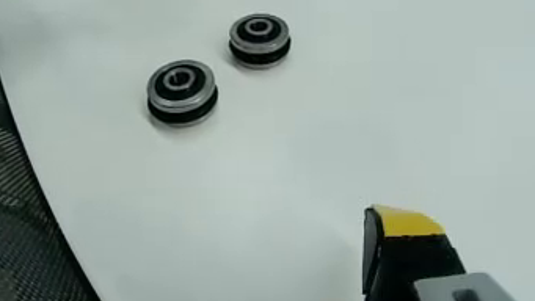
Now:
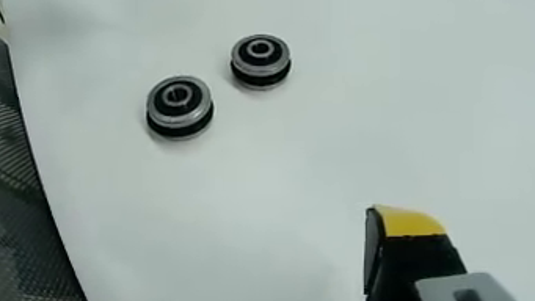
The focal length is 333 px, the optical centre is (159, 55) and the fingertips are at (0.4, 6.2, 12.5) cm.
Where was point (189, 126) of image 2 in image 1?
[192, 110]
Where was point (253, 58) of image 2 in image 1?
[252, 36]
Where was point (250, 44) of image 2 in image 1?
[248, 23]
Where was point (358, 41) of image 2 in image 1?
[352, 16]
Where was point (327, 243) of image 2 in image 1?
[330, 233]
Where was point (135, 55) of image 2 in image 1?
[128, 50]
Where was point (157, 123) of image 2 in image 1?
[159, 108]
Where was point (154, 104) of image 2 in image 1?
[155, 89]
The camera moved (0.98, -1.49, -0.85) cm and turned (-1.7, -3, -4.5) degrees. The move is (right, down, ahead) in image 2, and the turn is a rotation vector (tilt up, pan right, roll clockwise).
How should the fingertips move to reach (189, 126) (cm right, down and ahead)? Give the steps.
In image 1: (192, 110)
Lens distortion: small
Corrected for the turn = (192, 110) rotated by (1.7, 3, 4.5) degrees = (205, 103)
Parallax in y = 103 - 126 = -23 px
Pixels from centre = 103 - 55 = 48 px
Depth = (focal length × move down - pixels from centre × move ahead) / parallax = (333 × (-1.49) - 48 × (-0.85)) / (-23) = (-496.17 - (-40.8)) / (-23) = -455.37 / (-23) = 19.8 cm
Right of the camera = (x - centre x) × depth / focal length = (189 - 159) × 19.8 / 333 = 1.8 cm
Down from the camera = (y - centre y) × depth / focal length = (126 - 55) × 19.8 / 333 = 4.2 cm
Offset = (right, down, depth) - fingertips = (1.8, 4.2, 19.8) - (0.4, 6.2, 12.5) = (1.4, -2.0, 7.3) cm
Is that point where the fingertips would close? no
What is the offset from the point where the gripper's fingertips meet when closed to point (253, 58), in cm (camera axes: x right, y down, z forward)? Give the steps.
In image 1: (252, 36)
Lens distortion: small
Corrected for the turn = (252, 36) rotated by (1.7, 3, 4.5) degrees = (273, 34)
Parallax in y = 34 - 58 = -24 px
Pixels from centre = 34 - 55 = -21 px
Depth = (focal length × move down - pixels from centre × move ahead) / parallax = (333 × (-1.49) - (-21) × (-0.85)) / (-24) = (-496.17 - 17.85) / (-24) = -514.02 / (-24) = 21.4 cm
Right of the camera ≈ 6.2 cm
Down from the camera ≈ 0.2 cm
Offset = (right, down, depth) - fingertips = (6.2, 0.2, 21.4) - (0.4, 6.2, 12.5) = (5.8, -6.0, 8.9) cm
Is that point where the fingertips would close? no
